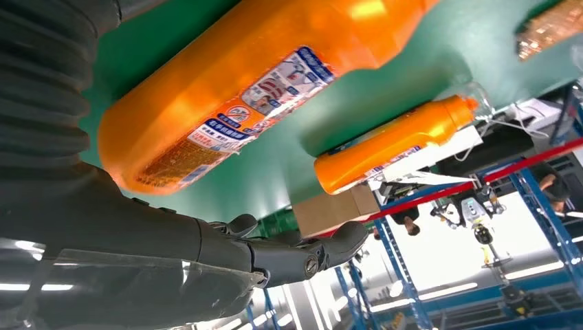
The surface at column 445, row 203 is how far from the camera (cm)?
381.8 centimeters
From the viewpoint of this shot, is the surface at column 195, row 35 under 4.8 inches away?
no
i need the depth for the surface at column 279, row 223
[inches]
115.2 inches
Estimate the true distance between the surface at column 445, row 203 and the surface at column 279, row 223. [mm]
2304 millimeters
